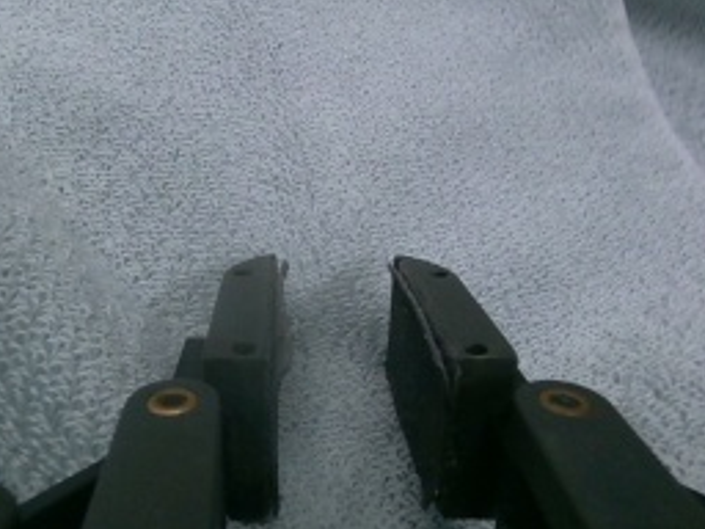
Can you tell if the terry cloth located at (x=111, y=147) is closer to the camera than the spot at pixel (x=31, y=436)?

no

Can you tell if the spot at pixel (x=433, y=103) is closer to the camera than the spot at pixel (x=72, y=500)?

no

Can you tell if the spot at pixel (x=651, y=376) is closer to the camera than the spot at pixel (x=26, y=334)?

no

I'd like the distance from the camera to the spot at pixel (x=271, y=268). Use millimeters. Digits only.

98

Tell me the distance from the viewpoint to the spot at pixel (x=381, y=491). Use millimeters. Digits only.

89

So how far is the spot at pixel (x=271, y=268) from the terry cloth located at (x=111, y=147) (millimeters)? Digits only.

44

